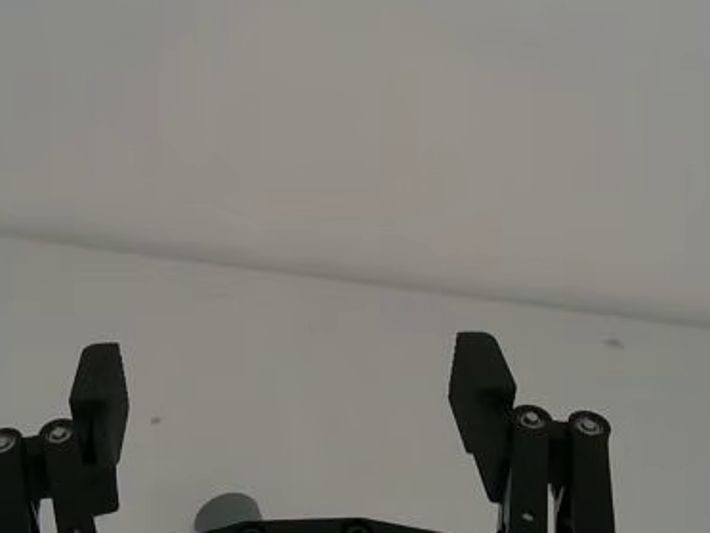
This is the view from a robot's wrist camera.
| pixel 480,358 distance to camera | 0.167 m |
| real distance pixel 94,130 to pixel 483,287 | 0.262 m |
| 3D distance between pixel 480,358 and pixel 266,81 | 0.298 m |
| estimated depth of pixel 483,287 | 0.485 m |
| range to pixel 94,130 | 0.451 m |
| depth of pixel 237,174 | 0.459 m |
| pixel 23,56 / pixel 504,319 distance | 0.328 m |
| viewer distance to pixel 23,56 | 0.428 m |
